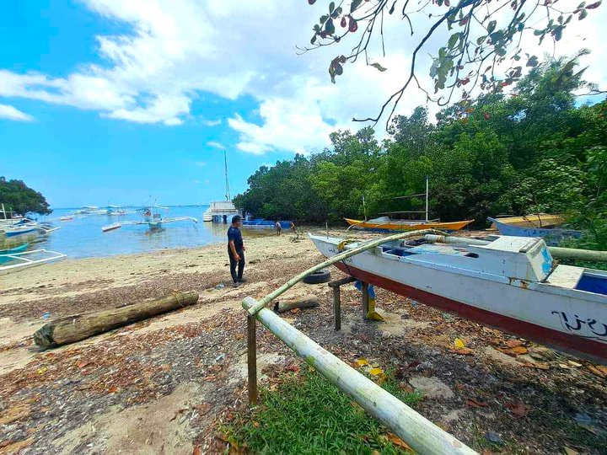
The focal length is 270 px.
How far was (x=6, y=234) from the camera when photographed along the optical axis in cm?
3497

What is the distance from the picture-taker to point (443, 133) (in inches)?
1024

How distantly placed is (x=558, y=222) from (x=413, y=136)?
20.1 meters

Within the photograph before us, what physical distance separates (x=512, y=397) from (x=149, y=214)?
182 ft

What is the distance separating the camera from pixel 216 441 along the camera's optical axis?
2.45 m

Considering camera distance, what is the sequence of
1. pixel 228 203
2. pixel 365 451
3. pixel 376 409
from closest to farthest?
pixel 376 409 < pixel 365 451 < pixel 228 203

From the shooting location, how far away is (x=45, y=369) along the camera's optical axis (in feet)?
12.9

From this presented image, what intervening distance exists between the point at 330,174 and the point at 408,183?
11.1 metres

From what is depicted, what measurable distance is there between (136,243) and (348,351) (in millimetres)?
28081

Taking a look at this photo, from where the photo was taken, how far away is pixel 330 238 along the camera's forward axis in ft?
19.2

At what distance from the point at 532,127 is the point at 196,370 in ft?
87.5

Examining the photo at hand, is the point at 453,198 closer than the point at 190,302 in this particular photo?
No

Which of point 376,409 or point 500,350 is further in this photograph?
point 500,350

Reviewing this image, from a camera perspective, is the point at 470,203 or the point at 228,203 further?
the point at 228,203

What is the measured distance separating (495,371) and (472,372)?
291 millimetres

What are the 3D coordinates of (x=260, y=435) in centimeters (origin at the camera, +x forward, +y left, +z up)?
(241, 38, -185)

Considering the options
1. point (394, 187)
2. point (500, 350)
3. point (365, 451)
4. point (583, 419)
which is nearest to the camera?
point (365, 451)

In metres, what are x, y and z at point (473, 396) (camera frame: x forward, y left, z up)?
(2.93, -1.84, -1.83)

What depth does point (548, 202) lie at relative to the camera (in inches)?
279

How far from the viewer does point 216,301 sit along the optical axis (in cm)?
679

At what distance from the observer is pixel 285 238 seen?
22.8 metres

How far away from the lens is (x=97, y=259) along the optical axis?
17.3m

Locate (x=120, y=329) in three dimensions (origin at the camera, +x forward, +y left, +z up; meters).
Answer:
(5.29, 3.58, -2.00)
